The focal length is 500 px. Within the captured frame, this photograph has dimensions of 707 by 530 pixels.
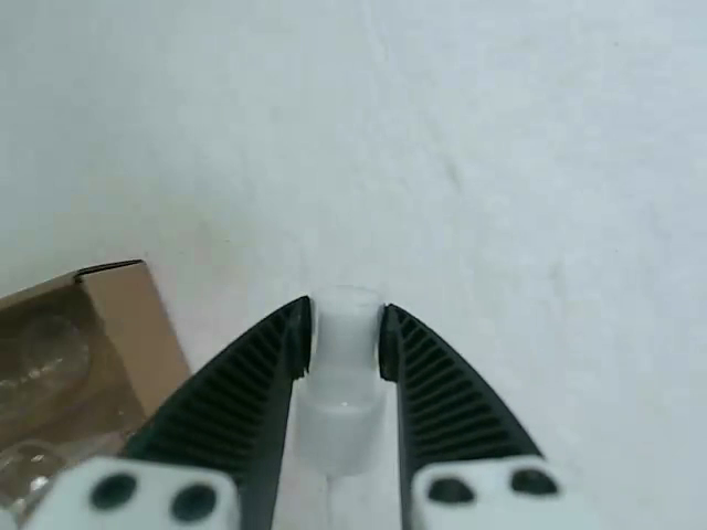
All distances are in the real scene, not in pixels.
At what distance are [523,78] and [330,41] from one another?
8.4cm

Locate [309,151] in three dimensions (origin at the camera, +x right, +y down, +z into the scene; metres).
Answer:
(-0.017, -0.049, 0.228)

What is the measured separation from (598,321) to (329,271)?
0.122 meters

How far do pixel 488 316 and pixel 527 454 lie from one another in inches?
5.85

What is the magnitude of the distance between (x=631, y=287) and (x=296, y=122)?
165mm

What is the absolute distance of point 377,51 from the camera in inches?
8.59

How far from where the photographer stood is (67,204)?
0.244 m

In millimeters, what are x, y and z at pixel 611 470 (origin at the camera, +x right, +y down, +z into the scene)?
(122, 98, 233)

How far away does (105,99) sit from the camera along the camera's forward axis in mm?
235

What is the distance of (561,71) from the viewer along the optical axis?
0.211 metres

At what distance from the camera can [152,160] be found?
0.236m

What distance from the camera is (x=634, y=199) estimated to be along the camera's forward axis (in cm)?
21.6

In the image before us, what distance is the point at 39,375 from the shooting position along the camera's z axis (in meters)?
0.253

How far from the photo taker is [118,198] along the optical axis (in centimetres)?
24.1

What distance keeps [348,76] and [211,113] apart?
0.065m

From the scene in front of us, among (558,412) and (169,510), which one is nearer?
(169,510)

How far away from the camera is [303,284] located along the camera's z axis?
237 mm

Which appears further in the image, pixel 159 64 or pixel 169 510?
pixel 159 64

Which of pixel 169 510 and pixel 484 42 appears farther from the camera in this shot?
pixel 484 42

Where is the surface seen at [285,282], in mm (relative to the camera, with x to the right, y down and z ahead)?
(-29, 11, 238)

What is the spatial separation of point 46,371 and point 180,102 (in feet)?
0.493
